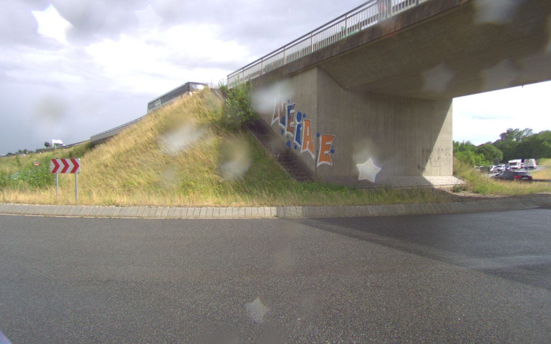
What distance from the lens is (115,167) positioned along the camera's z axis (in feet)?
51.7

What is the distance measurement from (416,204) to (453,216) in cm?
101

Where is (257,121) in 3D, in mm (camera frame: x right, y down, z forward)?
(-940, -2536, 17122)

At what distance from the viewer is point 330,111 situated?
16.2 metres

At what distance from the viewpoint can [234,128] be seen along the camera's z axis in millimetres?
17078

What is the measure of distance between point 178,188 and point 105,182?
12.5ft

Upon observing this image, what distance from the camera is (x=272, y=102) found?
1880 centimetres

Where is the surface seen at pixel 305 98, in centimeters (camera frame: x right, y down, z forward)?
(144, -350, 1640)

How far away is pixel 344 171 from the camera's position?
54.8ft

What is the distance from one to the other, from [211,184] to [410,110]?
494 inches

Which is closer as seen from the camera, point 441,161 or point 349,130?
point 349,130

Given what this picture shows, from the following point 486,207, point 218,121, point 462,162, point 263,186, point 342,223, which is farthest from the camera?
point 462,162

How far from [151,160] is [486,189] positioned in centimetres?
1898

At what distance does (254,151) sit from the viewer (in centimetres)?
1597

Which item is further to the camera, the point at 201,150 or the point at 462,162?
the point at 462,162

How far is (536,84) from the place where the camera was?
1690cm

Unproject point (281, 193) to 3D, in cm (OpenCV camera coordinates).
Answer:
(20, 80, 1307)

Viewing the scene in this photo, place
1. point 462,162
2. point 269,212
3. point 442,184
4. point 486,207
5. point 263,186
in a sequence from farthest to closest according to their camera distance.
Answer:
point 462,162 > point 442,184 > point 263,186 > point 486,207 > point 269,212

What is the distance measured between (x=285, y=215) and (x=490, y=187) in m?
17.5

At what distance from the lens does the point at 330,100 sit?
16216 millimetres

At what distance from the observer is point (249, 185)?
44.7ft

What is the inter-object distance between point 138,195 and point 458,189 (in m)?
16.5

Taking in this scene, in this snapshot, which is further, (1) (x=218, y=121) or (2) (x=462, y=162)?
(2) (x=462, y=162)
